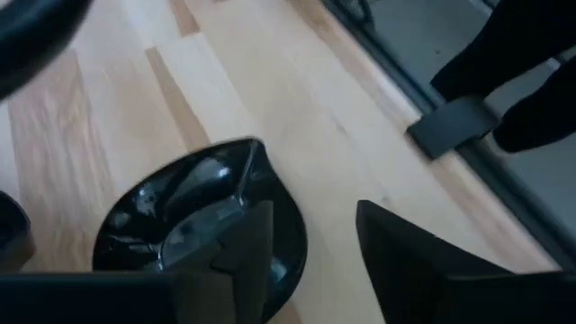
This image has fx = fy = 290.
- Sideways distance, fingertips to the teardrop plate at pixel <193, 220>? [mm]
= left: 57
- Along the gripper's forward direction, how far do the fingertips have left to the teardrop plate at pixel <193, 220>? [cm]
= 2.8
